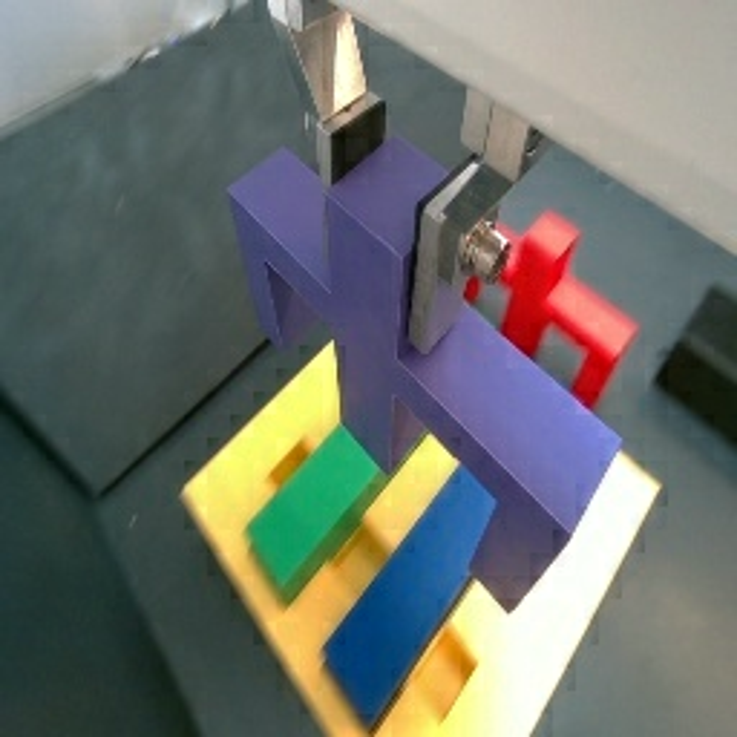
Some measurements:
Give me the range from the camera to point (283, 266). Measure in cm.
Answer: 18.1 cm
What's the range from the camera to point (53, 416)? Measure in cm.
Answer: 34.4 cm
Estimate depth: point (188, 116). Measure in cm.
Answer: 38.6 cm
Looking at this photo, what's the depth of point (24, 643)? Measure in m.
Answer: 0.209 m
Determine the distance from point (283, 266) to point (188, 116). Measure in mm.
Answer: 271 mm
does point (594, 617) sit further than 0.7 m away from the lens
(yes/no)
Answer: no
